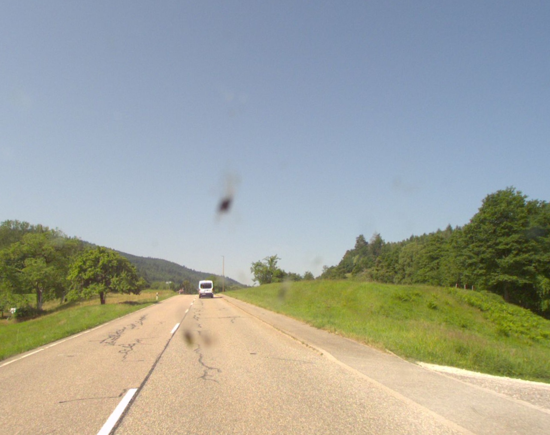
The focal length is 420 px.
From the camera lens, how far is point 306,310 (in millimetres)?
22095

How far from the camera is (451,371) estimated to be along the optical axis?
862cm

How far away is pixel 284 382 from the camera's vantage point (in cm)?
658

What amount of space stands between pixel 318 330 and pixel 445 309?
67.9ft

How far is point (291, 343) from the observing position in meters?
11.3

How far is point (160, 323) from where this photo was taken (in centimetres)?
1807

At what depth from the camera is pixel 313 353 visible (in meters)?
9.73

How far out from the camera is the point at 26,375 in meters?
7.14

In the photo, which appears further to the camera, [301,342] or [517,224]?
[517,224]

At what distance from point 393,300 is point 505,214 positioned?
42.0 m

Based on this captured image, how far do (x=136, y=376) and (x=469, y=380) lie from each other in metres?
5.66

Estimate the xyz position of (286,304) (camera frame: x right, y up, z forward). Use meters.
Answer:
(0.54, -5.45, 26.44)

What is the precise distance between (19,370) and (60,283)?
50.0 metres

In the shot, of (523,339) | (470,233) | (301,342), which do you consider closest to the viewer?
(301,342)

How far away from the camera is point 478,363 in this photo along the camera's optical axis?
33.8 ft

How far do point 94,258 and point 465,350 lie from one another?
3629 centimetres

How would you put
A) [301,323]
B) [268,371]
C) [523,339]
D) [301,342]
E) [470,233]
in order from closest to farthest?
[268,371] → [301,342] → [301,323] → [523,339] → [470,233]

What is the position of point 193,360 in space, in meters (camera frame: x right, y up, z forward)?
(-1.75, -2.99, 8.40)

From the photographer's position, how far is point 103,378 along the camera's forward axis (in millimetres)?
6700

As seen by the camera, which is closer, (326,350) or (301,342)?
(326,350)

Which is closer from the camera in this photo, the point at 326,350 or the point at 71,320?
the point at 326,350

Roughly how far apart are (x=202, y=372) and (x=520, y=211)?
221 ft

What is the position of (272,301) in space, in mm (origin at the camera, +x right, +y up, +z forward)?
(-340, -5943, 29530)
